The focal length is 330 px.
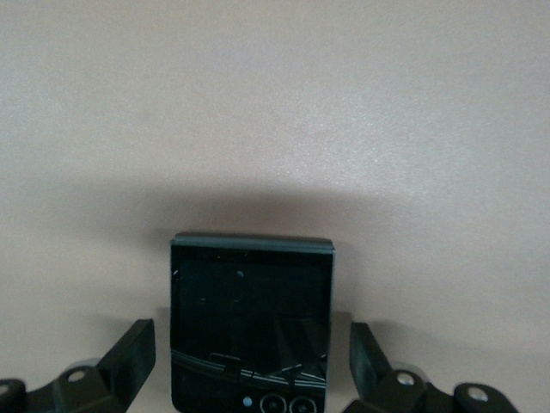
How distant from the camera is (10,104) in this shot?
0.538ft

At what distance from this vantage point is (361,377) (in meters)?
0.13

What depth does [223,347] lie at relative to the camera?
0.474ft

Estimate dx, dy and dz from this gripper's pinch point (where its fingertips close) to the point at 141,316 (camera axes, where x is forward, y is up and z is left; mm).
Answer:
(2, 5, 57)

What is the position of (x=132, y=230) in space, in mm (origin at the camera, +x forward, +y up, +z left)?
(163, -11, 71)

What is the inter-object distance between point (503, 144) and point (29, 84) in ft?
0.74

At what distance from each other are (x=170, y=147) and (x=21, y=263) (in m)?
0.10

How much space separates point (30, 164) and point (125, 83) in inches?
2.52

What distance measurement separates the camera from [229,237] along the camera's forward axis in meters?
0.15

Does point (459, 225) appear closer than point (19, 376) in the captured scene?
Yes

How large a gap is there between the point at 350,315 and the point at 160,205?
0.346 feet

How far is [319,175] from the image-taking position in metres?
0.15

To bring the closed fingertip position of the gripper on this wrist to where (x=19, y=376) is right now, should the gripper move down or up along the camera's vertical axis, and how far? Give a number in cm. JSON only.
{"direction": "down", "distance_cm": 2.9}

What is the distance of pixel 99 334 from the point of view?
168 mm

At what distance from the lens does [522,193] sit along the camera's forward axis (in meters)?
0.15

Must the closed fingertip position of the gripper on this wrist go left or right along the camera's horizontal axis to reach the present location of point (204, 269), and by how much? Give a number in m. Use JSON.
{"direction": "left", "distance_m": 0.020}

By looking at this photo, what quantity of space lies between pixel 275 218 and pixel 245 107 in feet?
0.18

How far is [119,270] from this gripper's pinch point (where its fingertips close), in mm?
74

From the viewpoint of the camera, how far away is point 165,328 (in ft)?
0.54

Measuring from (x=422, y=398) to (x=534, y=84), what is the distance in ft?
0.46

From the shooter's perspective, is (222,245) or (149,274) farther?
(149,274)

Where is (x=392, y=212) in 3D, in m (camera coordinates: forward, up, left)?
(0.153, -0.002, -0.053)

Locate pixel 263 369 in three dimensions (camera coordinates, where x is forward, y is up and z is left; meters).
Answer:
(0.144, -0.070, 0.006)

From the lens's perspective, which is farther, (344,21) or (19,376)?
(19,376)

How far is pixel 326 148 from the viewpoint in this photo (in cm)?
15.3
